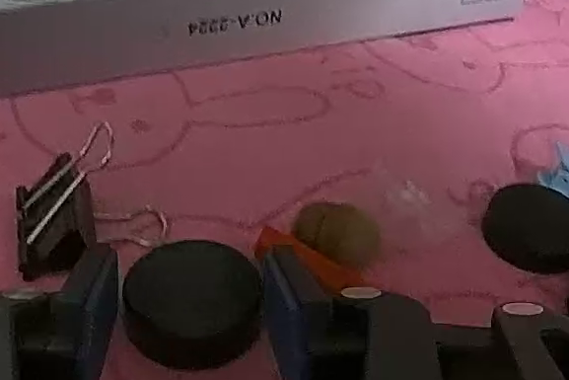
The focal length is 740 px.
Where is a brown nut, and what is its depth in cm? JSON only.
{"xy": [344, 234], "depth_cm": 18.3}
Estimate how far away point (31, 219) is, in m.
0.191
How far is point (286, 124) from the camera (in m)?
0.248
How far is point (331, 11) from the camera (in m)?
0.287
